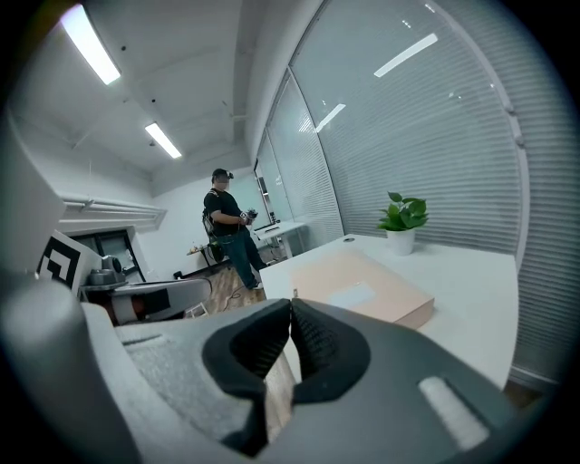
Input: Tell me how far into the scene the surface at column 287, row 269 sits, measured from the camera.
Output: From the lens, the surface at column 287, row 269 is about 0.60 m away.
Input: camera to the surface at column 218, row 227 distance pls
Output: In camera coordinates, the surface at column 218, row 227 has a depth of 1.53 m.
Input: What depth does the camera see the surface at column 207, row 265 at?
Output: From the viewpoint of this photo, the surface at column 207, row 265 is 3.51 m away.
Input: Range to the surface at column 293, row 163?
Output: The surface at column 293, row 163 is at a depth of 1.51 m.
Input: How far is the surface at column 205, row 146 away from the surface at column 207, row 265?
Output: The estimated distance from the surface at column 207, row 265 to the surface at column 205, row 146 is 3.45 m.
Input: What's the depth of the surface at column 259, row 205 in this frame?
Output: In camera coordinates, the surface at column 259, row 205 has a depth of 3.85 m.
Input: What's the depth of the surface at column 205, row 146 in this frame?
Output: The camera sees the surface at column 205, row 146 at a depth of 3.18 m.
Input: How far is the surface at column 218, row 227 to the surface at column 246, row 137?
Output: A straight line from the surface at column 218, row 227 to the surface at column 246, row 137 would be 2.98 m long.
